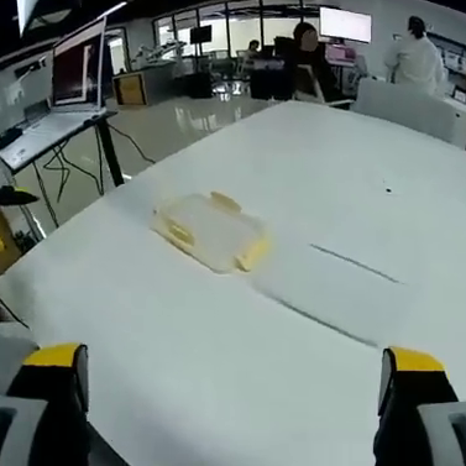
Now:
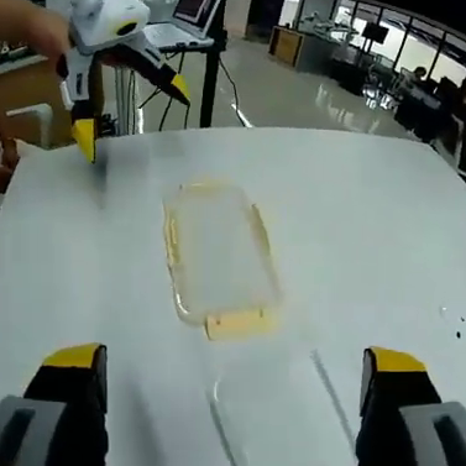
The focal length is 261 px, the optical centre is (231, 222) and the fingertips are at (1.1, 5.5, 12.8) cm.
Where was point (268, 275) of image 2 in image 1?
[247, 223]
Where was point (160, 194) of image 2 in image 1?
[143, 225]
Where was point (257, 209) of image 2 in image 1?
[217, 193]
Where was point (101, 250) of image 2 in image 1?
[135, 276]
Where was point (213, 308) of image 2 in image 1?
[232, 252]
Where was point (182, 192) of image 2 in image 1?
[159, 213]
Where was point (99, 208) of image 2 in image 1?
[108, 257]
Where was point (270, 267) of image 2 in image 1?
[245, 217]
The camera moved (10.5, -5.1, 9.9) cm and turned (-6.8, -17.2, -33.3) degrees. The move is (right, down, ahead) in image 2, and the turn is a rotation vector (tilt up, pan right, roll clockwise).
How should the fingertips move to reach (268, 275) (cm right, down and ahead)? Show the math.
Match in image 1: (247, 223)
Lens distortion: small
Without the rotation = (247, 223) rotated by (6.8, 17.2, 33.3) degrees = (331, 225)
Shift in x = 331 - 268 = 63 px
Pixels from centre = 331 - 231 = 100 px
Depth = (focal length * move right - pixels from centre * move ahead) / shift = (261 * 10.5 - 100 * 9.9) / 63 = (2740.5 - 990) / 63 = 1750.5 / 63 = 27.8 cm
Right of the camera ~ 4.1 cm
Down from the camera ~ 5.7 cm
From the fingertips = (right, down, depth) - fingertips = (4.1, 5.7, 27.8) - (1.1, 5.5, 12.8) = (3.0, 0.2, 15.0) cm
Is that point where the fingertips would close? no
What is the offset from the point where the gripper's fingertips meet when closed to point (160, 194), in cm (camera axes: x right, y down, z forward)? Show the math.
Match in image 1: (143, 225)
Lens distortion: small
Without the rotation = (143, 225) rotated by (6.8, 17.2, 33.3) degrees = (241, 171)
Shift in x = 241 - 160 = 81 px
Pixels from centre = 241 - 231 = 10 px
Depth = (focal length * move right - pixels from centre * move ahead) / shift = (261 * 10.5 - 10 * 9.9) / 81 = (2740.5 - 99) / 81 = 2641.5 / 81 = 32.6 cm
Right of the camera ~ -9.2 cm
Down from the camera ~ -3.6 cm
From the fingertips = (right, down, depth) - fingertips = (-9.2, -3.6, 32.6) - (1.1, 5.5, 12.8) = (-10.3, -9.1, 19.8) cm
Is that point where the fingertips would close? no
